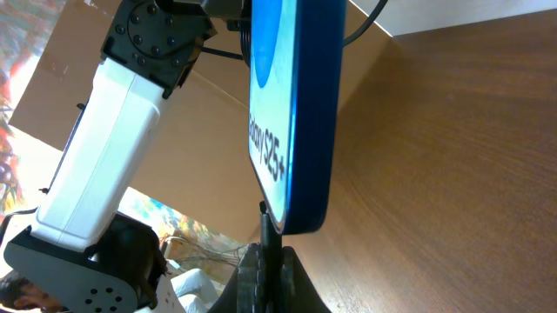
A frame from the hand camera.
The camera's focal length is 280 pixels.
How far is the surface at (491,48) from where the picture was taken (millimeters)? A rough figure will do. Tell me briefly. Answer: Maybe 483 mm.
How far is the surface at (446,169) to the surface at (491,48) (millimeters)? A rough figure will do. Tell me briefly. Answer: 238 mm
distance from camera to the surface at (399,76) (millimeters)? A rough figure will do. Tell me briefly. Answer: About 687 mm.
What's the camera's distance to the surface at (448,20) (millimeters)? A rough figure will do. Tell me briefly. Answer: Around 598 mm.
Guess how far the surface at (135,211) is from the lens. [millimeters] A rough figure will do. Answer in a sentence. Answer: Its depth is about 2253 mm.
whats closer to the camera the surface at (208,256) or the surface at (446,169)
Answer in a sentence. Answer: It's the surface at (446,169).
